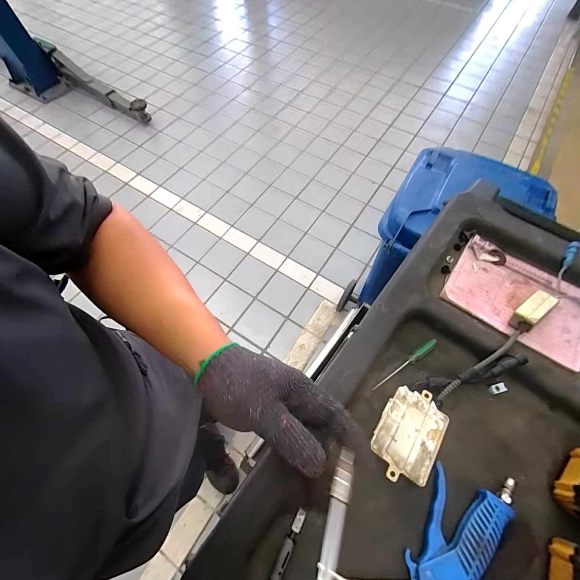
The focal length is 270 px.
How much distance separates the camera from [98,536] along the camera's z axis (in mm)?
253

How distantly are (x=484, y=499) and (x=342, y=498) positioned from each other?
0.232 meters

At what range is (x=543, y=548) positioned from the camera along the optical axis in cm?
30.1

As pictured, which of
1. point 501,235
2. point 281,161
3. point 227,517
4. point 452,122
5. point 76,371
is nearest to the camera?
point 76,371

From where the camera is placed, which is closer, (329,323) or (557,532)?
(557,532)

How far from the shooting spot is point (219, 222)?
1.694 meters

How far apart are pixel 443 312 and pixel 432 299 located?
2.4 cm

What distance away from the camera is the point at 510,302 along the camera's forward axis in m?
0.442

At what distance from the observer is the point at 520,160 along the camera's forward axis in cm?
203.3

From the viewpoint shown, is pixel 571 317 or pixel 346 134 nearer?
pixel 571 317

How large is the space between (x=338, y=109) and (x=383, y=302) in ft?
8.479

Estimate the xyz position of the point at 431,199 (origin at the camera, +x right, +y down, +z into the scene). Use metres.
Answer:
(0.421, -0.268, 0.812)

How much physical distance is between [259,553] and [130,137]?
8.445 ft

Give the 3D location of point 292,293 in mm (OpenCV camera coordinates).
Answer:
(13, 20, 1514)

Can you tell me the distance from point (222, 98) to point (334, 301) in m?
2.011

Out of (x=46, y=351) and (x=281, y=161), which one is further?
(x=281, y=161)

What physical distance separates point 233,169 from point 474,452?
192.6cm

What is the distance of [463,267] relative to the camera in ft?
1.525

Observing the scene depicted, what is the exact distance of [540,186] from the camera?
854 mm

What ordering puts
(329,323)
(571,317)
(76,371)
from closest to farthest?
(76,371), (571,317), (329,323)

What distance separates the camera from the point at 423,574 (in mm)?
285

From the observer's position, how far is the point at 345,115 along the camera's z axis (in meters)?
2.244

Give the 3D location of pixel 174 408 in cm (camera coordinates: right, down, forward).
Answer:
(-18.1, 18.6, 42.7)
